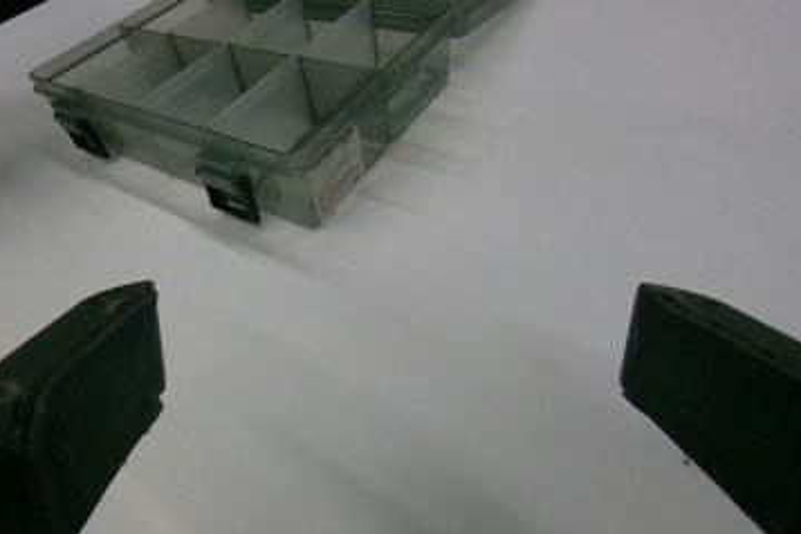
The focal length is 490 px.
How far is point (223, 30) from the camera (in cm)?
30.4
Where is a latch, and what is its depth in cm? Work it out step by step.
Position in the image: (223, 173)
Edges: (212, 148), (246, 221)
Span in pixels = sqrt((246 - 212)^2 + (221 - 148)^2) = 81 px
Actual span: about 3.4 cm
Distance = focal length * actual span / span in pixels = 490 * 3.4 / 81 = 20.6 cm
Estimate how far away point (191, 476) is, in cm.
15.1
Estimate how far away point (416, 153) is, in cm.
23.3
